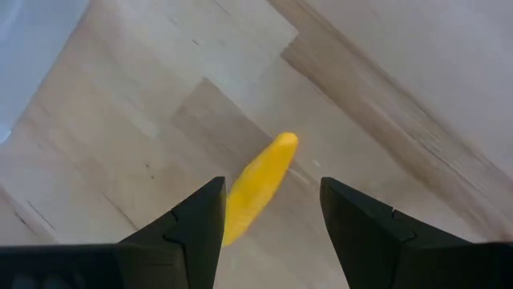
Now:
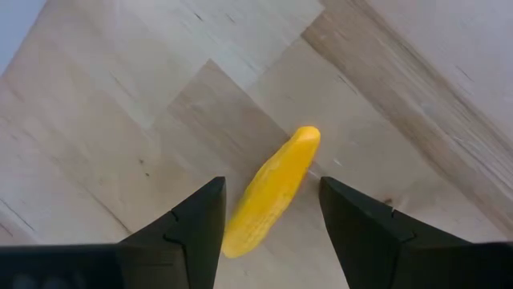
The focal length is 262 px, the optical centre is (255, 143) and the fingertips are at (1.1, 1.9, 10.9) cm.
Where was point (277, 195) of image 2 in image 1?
[260, 191]
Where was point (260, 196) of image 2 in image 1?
[245, 191]
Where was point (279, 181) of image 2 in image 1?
[262, 178]
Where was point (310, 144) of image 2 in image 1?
[289, 147]
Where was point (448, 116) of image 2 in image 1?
[411, 122]
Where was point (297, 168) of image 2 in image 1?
[279, 167]
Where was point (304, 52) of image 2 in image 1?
[284, 69]
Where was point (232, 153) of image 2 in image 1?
[224, 155]
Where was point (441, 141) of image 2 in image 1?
[406, 143]
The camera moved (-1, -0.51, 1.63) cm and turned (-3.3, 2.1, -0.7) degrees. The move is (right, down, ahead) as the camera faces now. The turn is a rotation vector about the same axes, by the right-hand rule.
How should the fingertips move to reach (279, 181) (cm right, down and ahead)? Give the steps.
Match in image 1: (262, 178)
Lens distortion: small
With the camera's turn undone = (262, 178) rotated by (3.3, -2.1, 0.7) degrees = (252, 163)
Parallax in x = 252 - 279 = -27 px
Pixels from centre = 252 - 255 = -3 px
Depth = (focal length * move right - pixels from centre * move ahead) / parallax = (262 * (-1) - (-3) * 1.63) / (-27) = (-262 - (-4.89)) / (-27) = -257.11 / (-27) = 9.5 cm
Right of the camera = (x - centre x) * depth / focal length = (279 - 255) * 9.5 / 262 = 0.9 cm
Down from the camera = (y - centre y) * depth / focal length = (181 - 143) * 9.5 / 262 = 1.4 cm
From the fingertips = (right, down, depth) - fingertips = (0.9, 1.4, 9.5) - (1.1, 1.9, 10.9) = (-0.2, -0.5, -1.4) cm
Between the fingers? yes
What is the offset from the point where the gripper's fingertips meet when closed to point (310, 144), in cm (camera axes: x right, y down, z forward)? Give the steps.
Match in image 1: (289, 147)
Lens distortion: small
With the camera's turn undone = (289, 147) rotated by (3.3, -2.1, 0.7) degrees = (279, 132)
Parallax in x = 279 - 310 = -31 px
Pixels from centre = 279 - 255 = 24 px
Depth = (focal length * move right - pixels from centre * move ahead) / parallax = (262 * (-1) - 24 * 1.63) / (-31) = (-262 - 39.12) / (-31) = -301.12 / (-31) = 9.7 cm
Right of the camera = (x - centre x) * depth / focal length = (310 - 255) * 9.7 / 262 = 2.0 cm
Down from the camera = (y - centre y) * depth / focal length = (144 - 143) * 9.7 / 262 = 0.0 cm
From the fingertips = (right, down, depth) - fingertips = (2.0, 0.0, 9.7) - (1.1, 1.9, 10.9) = (0.9, -1.9, -1.2) cm
Between the fingers? no
